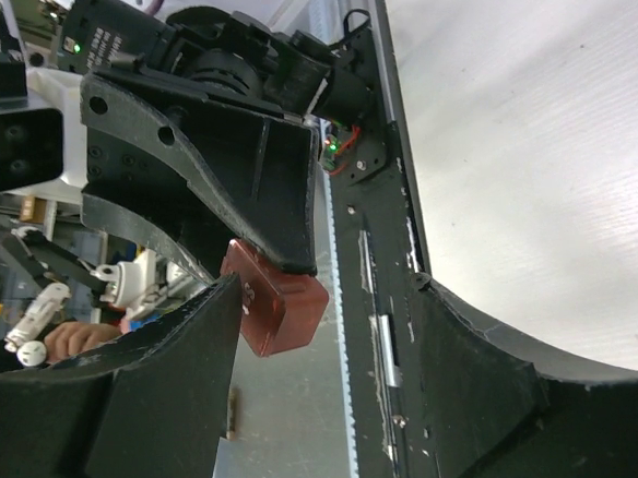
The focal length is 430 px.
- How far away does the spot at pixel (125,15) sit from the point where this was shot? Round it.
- Roughly 24 centimeters from the viewpoint.
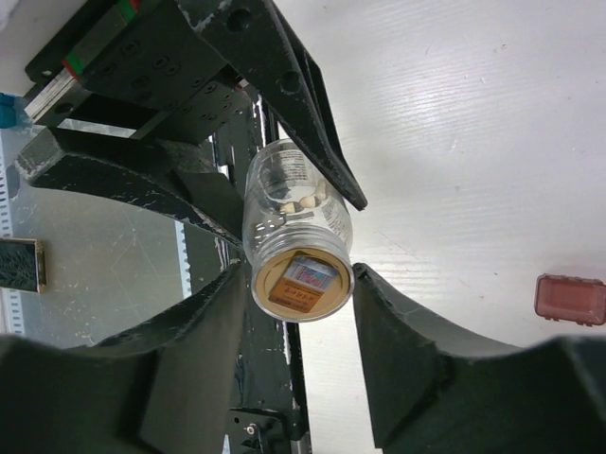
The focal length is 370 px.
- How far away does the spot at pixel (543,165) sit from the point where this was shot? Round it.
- Roughly 26 centimeters from the viewpoint.
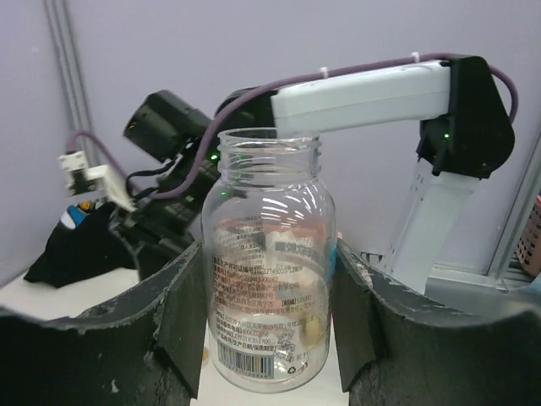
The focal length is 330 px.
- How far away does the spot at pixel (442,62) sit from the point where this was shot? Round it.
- Roughly 33 centimeters from the viewpoint.
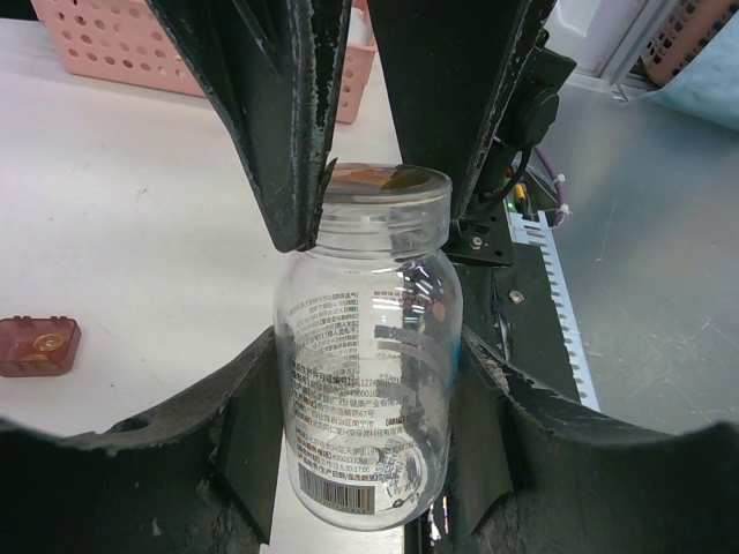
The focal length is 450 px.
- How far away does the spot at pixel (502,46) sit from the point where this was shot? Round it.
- Roughly 9 centimeters from the viewpoint.
